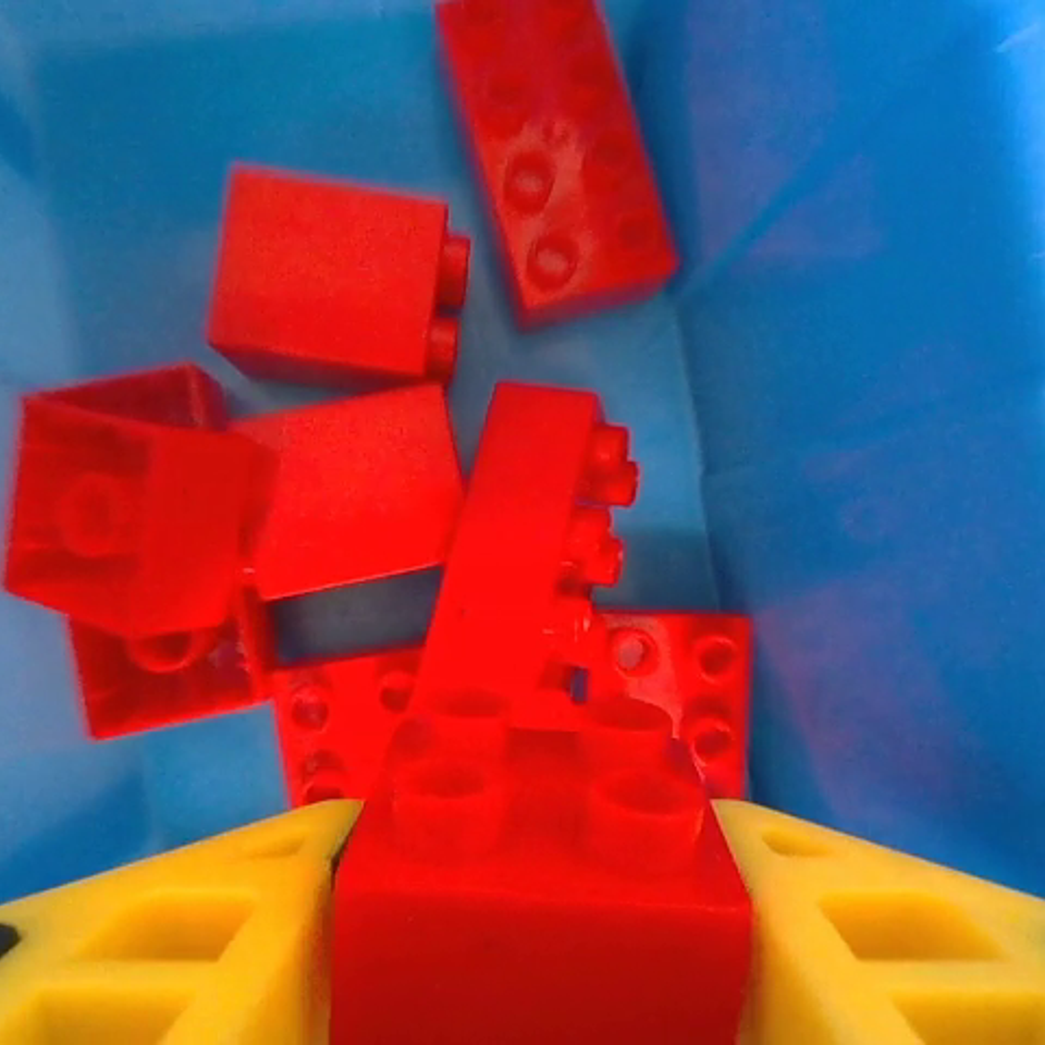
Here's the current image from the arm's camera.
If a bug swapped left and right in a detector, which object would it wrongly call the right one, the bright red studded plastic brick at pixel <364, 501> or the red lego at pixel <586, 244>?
The bright red studded plastic brick
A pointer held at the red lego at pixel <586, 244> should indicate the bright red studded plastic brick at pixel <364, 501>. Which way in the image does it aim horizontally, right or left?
Left
